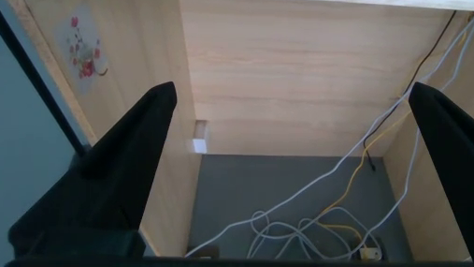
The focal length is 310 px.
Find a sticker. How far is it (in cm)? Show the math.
Position in the image: (79, 38)
Opposite edges: (70, 16), (93, 79)
Size in pixels = sqrt((93 - 70)**2 + (79 - 16)**2) = 67 px
Real size ~ 7.5 cm
Distance = focal length * real size / size in pixels = 310 * 7.5 / 67 = 34.7 cm
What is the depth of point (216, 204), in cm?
101.8
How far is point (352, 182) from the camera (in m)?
1.11
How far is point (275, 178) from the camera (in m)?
1.09
